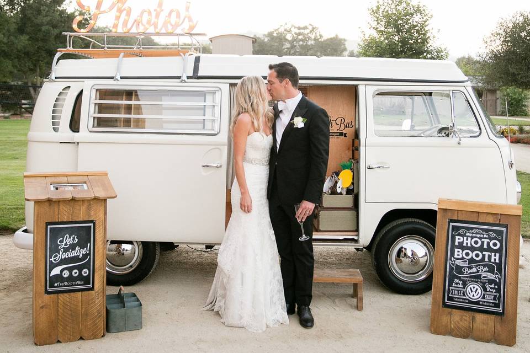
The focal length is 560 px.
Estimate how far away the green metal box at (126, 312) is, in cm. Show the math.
Edge pixels: (121, 286), (121, 332)
Real span ≈ 37.7 cm
Apparent span = 332 - 286 = 46 px
Distance = focal length × real span / apparent span = 560 × 37.7 / 46 = 459.0 cm
